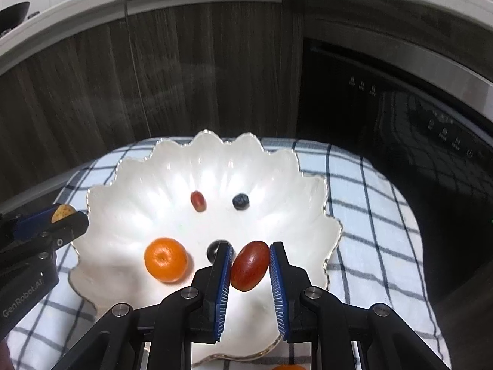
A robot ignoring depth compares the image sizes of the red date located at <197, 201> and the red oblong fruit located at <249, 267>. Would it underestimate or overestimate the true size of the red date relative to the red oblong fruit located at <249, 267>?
Underestimate

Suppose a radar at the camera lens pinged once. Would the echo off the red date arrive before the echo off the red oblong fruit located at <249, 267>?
No

